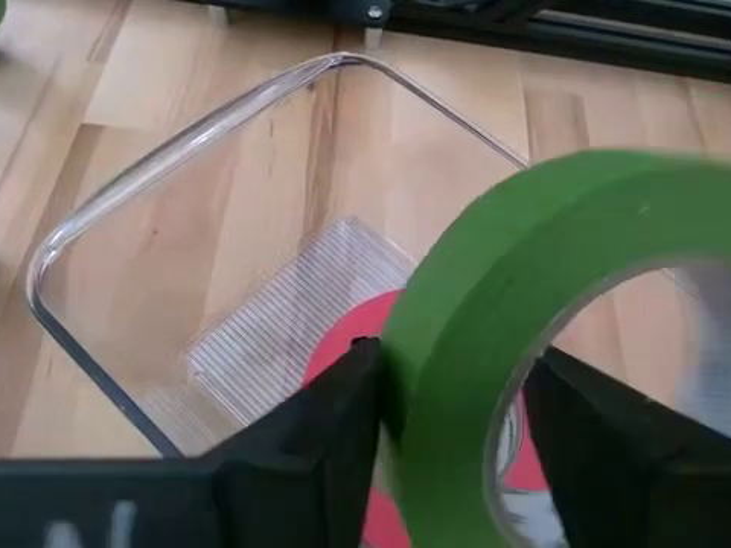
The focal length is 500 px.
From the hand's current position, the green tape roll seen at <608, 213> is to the right.
